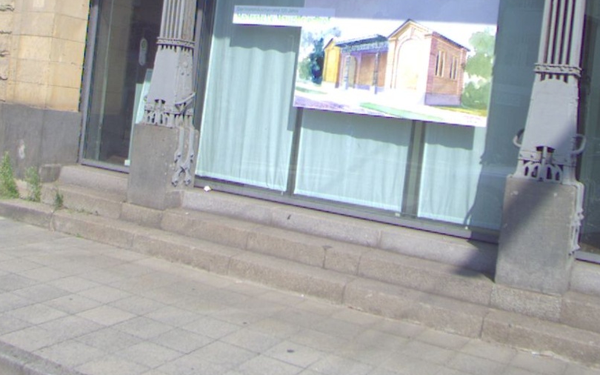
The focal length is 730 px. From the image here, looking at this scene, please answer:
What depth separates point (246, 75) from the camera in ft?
23.1

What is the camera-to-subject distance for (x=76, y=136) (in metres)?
7.55

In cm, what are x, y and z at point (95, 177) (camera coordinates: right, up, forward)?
(-207, 10, 732)

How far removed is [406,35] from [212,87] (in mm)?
2114

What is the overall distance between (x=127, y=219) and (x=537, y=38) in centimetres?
388

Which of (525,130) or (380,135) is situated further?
(380,135)

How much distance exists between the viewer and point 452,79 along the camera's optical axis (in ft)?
19.4

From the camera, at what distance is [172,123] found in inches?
261

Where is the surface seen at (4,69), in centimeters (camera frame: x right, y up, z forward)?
(-318, 122, 764)

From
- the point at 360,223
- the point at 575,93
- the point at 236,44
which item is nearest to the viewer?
the point at 575,93

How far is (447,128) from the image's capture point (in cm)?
612

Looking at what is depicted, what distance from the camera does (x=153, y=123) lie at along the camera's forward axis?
22.0 ft

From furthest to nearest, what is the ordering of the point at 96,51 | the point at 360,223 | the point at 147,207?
the point at 96,51 → the point at 147,207 → the point at 360,223

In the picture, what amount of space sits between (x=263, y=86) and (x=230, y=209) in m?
1.22

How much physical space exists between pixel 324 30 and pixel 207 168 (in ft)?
6.00

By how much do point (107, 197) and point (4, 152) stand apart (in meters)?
1.40

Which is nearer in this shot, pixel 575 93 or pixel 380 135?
pixel 575 93

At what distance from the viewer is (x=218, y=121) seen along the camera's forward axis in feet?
23.5

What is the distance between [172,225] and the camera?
6.50m

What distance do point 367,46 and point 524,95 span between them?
1.34m

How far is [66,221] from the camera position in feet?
21.9

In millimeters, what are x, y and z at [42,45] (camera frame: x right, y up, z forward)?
(-2631, 1393, 7249)

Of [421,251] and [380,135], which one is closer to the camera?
[421,251]
